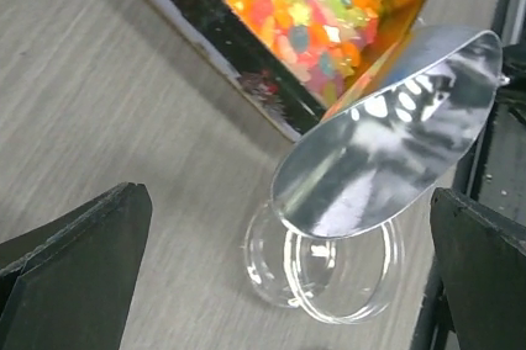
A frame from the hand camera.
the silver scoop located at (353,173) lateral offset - Right by 2.3 cm
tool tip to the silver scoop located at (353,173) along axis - 1.7 cm
